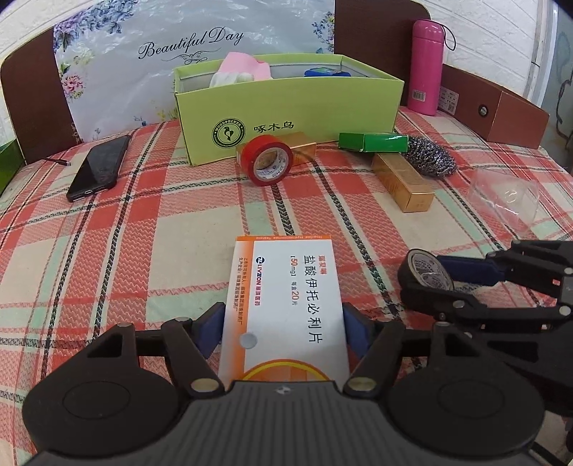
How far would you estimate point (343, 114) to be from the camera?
28.8cm

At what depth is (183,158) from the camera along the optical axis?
28.8 cm

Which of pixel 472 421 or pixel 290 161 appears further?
pixel 290 161

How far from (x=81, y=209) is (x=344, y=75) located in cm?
38.5

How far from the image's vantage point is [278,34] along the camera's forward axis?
33.5cm

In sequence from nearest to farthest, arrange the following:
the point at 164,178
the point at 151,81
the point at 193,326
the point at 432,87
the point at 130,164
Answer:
the point at 193,326 → the point at 164,178 → the point at 130,164 → the point at 151,81 → the point at 432,87

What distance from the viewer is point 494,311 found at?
9.4 cm

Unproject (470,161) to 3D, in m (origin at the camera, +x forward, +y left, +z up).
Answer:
(0.314, -0.283, 0.122)

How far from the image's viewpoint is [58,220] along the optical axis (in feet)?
0.727

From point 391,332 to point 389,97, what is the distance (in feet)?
1.015

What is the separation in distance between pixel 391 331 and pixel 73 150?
1.727ft

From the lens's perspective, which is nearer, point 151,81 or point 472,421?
point 472,421

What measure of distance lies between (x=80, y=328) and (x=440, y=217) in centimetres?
32.8

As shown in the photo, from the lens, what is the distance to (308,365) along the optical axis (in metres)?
0.117

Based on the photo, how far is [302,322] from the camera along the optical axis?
131mm

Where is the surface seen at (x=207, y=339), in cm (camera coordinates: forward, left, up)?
(11.2, 3.4, -4.4)

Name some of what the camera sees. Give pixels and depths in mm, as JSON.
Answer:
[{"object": "white-and-orange medicine box", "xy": [286, 304], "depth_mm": 138}, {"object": "light green box", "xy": [286, 107], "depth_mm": 259}, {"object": "red roll", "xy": [255, 157], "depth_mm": 225}]

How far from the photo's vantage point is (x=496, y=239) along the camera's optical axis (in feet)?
0.692
